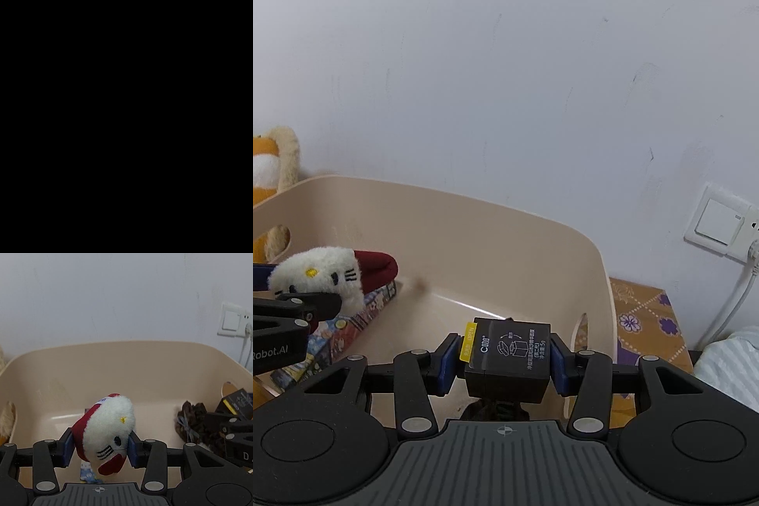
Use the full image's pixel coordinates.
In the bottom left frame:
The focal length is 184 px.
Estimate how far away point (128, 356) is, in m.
0.254
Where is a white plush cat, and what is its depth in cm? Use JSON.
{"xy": [108, 432], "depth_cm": 12.3}
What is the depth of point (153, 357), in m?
0.258
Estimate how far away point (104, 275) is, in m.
0.279
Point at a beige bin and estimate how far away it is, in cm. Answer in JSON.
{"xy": [61, 374], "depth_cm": 25.3}
